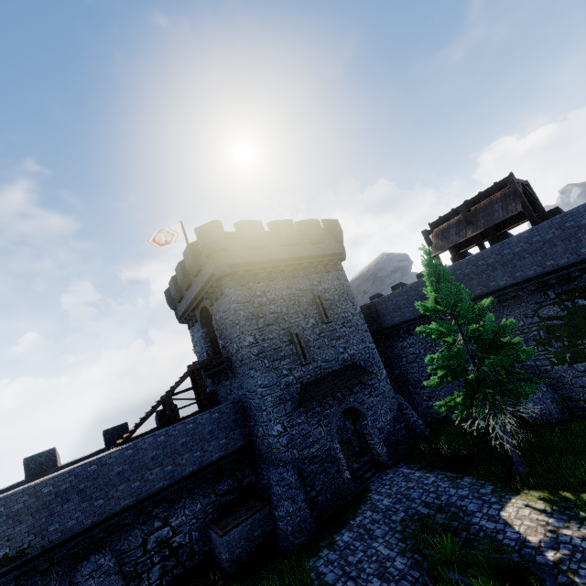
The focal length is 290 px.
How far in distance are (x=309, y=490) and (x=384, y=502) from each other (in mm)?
3629

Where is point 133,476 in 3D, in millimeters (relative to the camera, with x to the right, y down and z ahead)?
(-7728, 8880, 14172)

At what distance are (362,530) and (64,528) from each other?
41.5 feet

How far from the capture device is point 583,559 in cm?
810

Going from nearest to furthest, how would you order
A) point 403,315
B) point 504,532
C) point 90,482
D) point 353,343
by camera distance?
point 504,532 < point 90,482 < point 353,343 < point 403,315

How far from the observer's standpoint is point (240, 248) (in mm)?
17859

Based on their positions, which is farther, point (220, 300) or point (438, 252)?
point (438, 252)

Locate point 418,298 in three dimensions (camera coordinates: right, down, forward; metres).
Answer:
(9.63, 0.39, 22.42)

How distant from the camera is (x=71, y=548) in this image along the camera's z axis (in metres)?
12.4

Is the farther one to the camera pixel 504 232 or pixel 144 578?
pixel 504 232

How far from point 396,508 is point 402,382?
42.1 feet

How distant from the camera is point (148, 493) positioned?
1424 centimetres

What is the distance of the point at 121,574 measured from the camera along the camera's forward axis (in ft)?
42.9

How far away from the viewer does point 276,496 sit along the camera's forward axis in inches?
567

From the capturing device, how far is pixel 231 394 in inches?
760

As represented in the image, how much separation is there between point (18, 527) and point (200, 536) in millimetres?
7752

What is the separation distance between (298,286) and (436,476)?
42.3ft

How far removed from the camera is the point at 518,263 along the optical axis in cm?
1712

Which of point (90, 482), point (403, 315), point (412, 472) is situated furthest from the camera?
point (403, 315)

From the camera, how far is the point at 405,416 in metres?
20.3

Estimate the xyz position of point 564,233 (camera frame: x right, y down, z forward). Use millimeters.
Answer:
(14246, -3147, 15375)

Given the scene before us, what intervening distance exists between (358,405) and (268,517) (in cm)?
789

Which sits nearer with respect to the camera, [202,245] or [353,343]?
[202,245]
